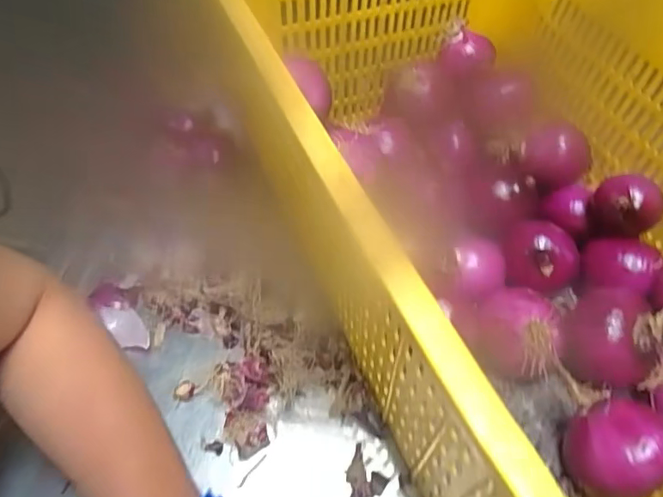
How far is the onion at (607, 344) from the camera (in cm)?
49.2
